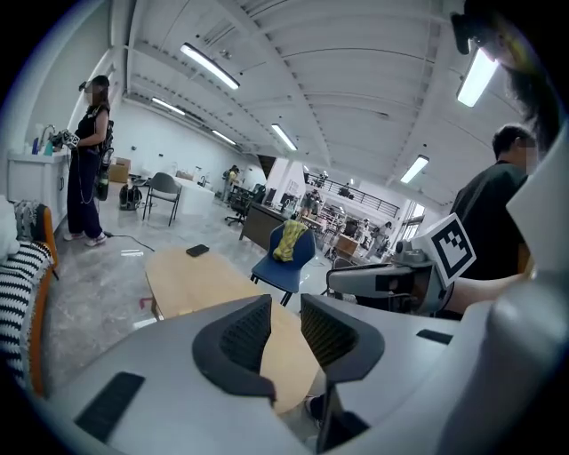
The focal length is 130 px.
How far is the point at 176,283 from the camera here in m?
0.49

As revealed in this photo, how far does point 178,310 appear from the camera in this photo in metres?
0.38

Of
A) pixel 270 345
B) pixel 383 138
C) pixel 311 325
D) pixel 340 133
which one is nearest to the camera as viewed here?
pixel 311 325

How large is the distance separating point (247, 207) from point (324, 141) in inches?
99.53

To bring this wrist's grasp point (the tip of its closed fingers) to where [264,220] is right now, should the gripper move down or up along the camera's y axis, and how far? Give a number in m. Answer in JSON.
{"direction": "up", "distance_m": 0.197}

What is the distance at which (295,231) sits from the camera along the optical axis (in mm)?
1208

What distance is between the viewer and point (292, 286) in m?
0.95

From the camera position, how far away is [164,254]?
606 millimetres

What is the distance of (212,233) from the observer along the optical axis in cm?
221.8

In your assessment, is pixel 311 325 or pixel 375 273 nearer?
pixel 311 325

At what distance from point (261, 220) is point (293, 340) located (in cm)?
184.4

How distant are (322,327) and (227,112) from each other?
491.2 cm

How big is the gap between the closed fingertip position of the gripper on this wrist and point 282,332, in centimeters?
54.8

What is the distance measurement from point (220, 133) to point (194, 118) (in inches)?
48.27

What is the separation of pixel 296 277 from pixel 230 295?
62.1 cm

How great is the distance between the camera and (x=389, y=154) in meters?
2.22

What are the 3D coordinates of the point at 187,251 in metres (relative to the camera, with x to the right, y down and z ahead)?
(-0.601, 0.139, 0.726)

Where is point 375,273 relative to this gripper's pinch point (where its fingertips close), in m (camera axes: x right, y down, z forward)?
(0.100, -0.002, 0.026)

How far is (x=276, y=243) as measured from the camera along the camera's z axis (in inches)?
48.34

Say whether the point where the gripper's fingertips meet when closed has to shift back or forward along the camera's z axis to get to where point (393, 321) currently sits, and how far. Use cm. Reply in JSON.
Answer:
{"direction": "back", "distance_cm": 5.6}

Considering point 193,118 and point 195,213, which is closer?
point 195,213

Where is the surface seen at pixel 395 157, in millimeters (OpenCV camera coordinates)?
(2433, -1575, 2210)

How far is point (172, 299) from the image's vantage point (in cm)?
41.0

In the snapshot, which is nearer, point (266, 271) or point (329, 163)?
point (266, 271)

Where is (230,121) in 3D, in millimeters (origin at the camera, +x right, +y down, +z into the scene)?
(-1734, -3578, 3529)

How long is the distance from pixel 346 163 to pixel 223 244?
3970 mm

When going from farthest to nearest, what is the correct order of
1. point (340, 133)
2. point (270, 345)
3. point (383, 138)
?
point (340, 133)
point (383, 138)
point (270, 345)
